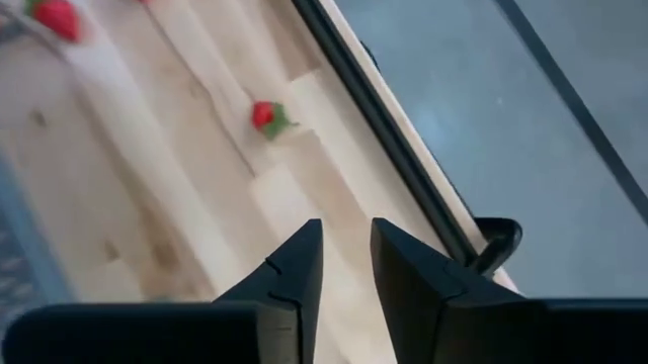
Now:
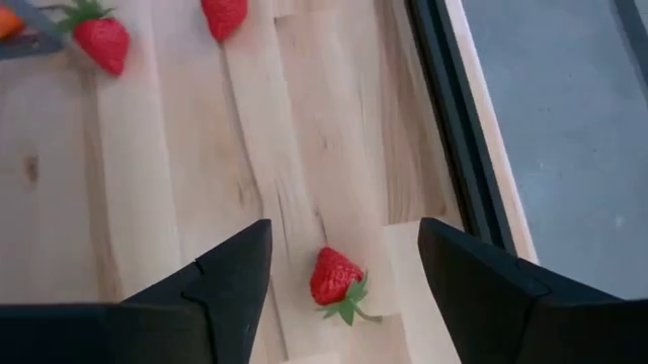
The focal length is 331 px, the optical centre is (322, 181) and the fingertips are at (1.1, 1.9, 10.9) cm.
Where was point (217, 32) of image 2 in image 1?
out of view
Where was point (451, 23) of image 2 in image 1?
out of view
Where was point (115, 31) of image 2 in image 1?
[65, 7]
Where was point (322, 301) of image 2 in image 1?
[260, 125]
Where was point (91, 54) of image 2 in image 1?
[52, 27]
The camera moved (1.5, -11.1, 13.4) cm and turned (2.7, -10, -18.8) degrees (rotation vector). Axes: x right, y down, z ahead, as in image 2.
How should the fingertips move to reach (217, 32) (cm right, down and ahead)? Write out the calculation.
In image 1: out of view, so can't triangulate
Depth by eye: about 23.0 cm
Right of the camera = (x - centre x) * depth / focal length = (217 - 322) * 23.0 / 331 = -7.3 cm
Down from the camera = (y - centre y) * depth / focal length = (32 - 181) * 23.0 / 331 = -10.4 cm
From the fingertips = (right, down, depth) - fingertips = (-7.3, -10.4, 23.0) - (1.1, 1.9, 10.9) = (-8.4, -12.3, 12.1) cm
Is that point where the fingertips would close? no
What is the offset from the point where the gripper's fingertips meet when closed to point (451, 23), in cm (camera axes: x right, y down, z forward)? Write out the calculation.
In image 1: out of view, so can't triangulate
Depth by eye: about 22.2 cm
Right of the camera = (x - centre x) * depth / focal length = (451 - 322) * 22.2 / 331 = 8.7 cm
Down from the camera = (y - centre y) * depth / focal length = (23 - 181) * 22.2 / 331 = -10.6 cm
From the fingertips = (right, down, depth) - fingertips = (8.7, -10.6, 22.2) - (1.1, 1.9, 10.9) = (7.6, -12.5, 11.3) cm
Is that point where the fingertips would close? no
